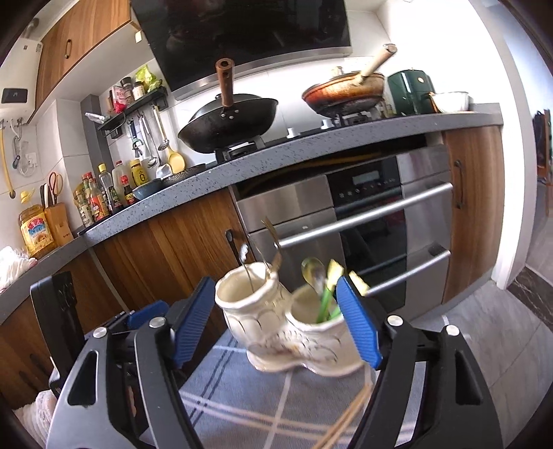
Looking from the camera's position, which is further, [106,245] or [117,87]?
[117,87]

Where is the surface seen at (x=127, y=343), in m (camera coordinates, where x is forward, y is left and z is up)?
(0.066, 0.064, -0.051)

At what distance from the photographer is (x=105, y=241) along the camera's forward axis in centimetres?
45.6

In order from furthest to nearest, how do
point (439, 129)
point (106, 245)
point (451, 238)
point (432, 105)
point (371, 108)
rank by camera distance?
point (432, 105) > point (371, 108) > point (451, 238) > point (106, 245) > point (439, 129)

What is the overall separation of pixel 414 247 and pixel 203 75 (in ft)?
3.465

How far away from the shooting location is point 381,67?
80.4 cm

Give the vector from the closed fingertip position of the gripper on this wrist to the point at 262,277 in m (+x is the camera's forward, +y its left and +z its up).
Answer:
(0.144, 0.016, -0.030)

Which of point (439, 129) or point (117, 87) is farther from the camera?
point (117, 87)

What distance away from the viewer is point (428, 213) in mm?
479

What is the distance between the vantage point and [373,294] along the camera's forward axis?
1.640 feet

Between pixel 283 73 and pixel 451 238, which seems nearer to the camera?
pixel 451 238

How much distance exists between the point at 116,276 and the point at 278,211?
511mm

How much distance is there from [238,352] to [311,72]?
1130mm

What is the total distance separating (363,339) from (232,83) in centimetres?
46.8

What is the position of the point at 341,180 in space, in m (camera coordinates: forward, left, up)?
(0.444, -0.148, 0.102)

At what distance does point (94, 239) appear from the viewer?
1.389 ft

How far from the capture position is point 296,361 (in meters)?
0.253

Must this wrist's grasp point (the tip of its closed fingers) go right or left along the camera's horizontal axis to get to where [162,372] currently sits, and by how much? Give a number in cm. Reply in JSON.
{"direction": "left", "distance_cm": 3.6}

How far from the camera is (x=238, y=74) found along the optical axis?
2.614 feet

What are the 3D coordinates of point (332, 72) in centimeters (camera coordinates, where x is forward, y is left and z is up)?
(61.5, -21.8, 57.5)

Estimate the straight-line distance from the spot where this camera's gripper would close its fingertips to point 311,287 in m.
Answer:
0.141

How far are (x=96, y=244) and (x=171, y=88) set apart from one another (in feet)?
2.437

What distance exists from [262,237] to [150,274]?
32.6cm

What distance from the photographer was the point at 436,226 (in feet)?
1.624

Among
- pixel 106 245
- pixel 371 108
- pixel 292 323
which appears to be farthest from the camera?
pixel 371 108

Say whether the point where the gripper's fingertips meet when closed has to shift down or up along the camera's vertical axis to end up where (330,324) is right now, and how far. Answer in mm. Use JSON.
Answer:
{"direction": "down", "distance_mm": 61}

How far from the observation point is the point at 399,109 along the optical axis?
79.8cm
